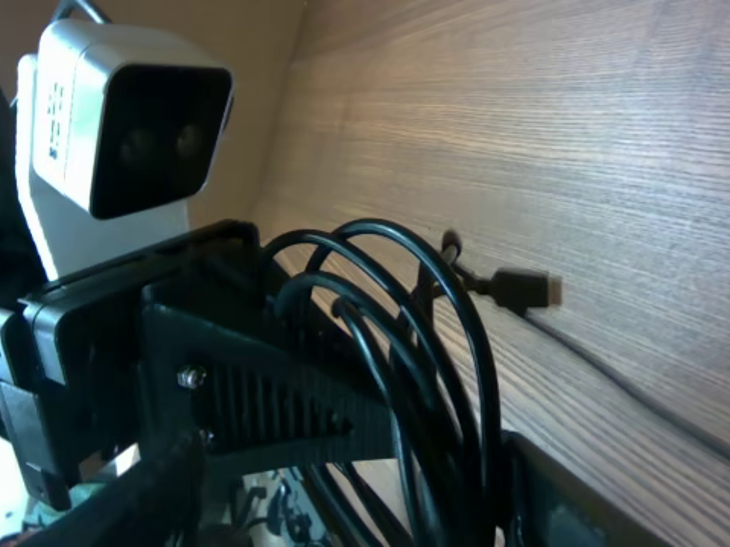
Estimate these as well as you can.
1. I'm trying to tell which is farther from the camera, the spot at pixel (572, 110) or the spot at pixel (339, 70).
the spot at pixel (339, 70)
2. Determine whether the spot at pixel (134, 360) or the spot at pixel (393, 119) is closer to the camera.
the spot at pixel (134, 360)
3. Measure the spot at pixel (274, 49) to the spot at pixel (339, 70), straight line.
~20.9 cm
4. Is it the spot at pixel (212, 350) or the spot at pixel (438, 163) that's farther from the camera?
the spot at pixel (438, 163)
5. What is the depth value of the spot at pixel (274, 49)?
~78.6 cm
